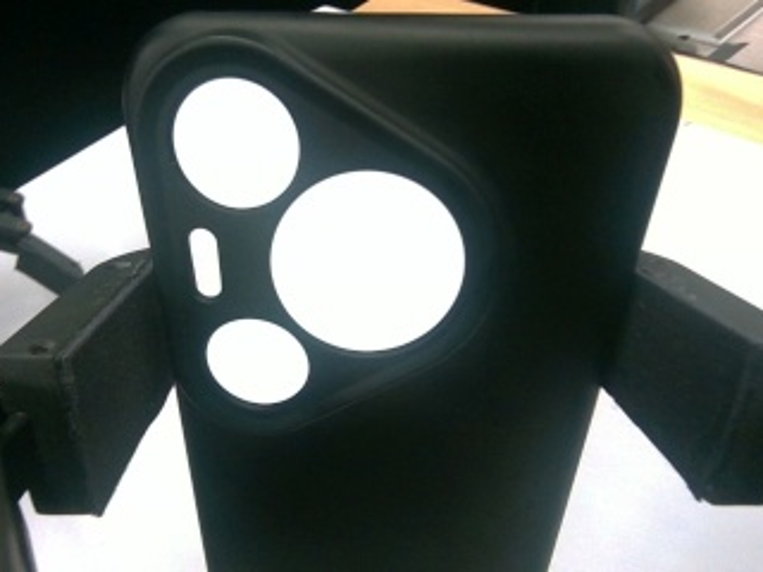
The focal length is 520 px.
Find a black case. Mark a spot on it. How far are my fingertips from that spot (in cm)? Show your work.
Where the fingertips would meet: at (383, 316), depth ~ 11.2 cm
Black case: at (401, 470), depth ~ 8.9 cm
Forward = object depth - fingertip depth = 8.9 - 11.2 = -2.3 cm
Right of the fingertips ~ 0.1 cm
Down from the fingertips ~ 2.5 cm
Straight-line distance = sqrt(forward**2 + right**2 + down**2) = sqrt((-2.3)**2 + 0.1**2 + 2.5**2) = 3.4 cm
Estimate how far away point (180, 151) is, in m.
0.07
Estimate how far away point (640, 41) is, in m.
0.07
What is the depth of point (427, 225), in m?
0.07
